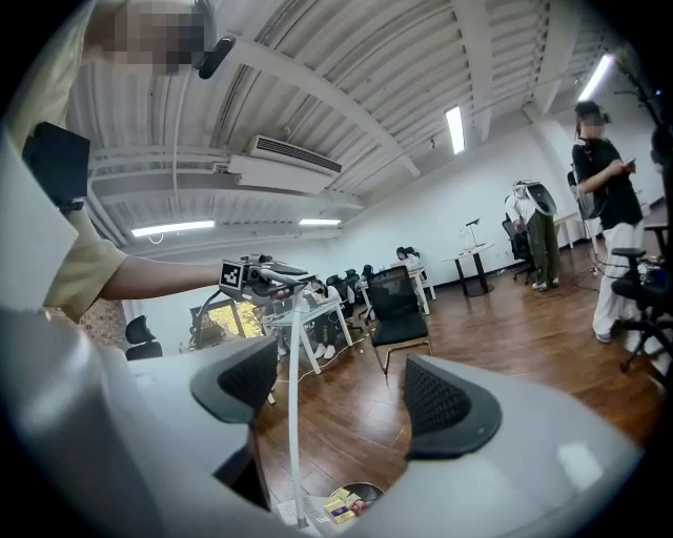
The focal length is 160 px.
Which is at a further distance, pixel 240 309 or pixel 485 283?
pixel 240 309

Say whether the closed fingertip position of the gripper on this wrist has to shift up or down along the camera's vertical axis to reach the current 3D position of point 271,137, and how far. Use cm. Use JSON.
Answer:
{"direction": "up", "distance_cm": 159.9}

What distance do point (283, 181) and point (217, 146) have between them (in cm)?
96.4

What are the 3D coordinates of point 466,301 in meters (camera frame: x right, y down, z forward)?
(2.012, 0.570, 2.053)

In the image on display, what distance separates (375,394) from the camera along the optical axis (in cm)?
108.8

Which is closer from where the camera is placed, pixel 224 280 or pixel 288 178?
pixel 224 280

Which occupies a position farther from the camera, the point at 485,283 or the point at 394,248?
the point at 394,248

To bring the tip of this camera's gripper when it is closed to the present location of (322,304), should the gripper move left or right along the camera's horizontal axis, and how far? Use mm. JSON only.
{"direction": "left", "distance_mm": 207}

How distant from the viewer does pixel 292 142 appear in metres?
1.739

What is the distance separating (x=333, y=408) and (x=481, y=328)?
5.429ft

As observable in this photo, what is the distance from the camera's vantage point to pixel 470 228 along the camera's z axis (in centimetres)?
234.1

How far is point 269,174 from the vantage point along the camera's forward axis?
179.7 centimetres

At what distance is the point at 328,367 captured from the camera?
5.824ft

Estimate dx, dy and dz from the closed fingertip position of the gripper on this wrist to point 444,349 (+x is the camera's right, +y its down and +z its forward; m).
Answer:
(1.065, 0.788, 1.185)

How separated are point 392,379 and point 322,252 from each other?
14.024 feet

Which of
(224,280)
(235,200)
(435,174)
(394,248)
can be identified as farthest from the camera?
(394,248)

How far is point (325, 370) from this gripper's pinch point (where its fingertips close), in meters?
2.042

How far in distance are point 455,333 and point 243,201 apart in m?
3.728

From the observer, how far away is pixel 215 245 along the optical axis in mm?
2555

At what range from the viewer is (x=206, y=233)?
239.1 centimetres

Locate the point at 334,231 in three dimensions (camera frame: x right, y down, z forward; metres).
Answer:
(-0.076, -1.019, 4.843)

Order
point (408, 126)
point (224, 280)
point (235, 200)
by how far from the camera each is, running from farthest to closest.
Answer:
point (235, 200)
point (408, 126)
point (224, 280)

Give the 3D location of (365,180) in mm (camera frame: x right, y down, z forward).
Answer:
(579, -1747, 3036)

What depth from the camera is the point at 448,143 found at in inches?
96.28

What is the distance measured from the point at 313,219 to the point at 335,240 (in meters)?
2.066

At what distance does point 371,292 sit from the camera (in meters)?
1.689

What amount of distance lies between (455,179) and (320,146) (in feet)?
9.221
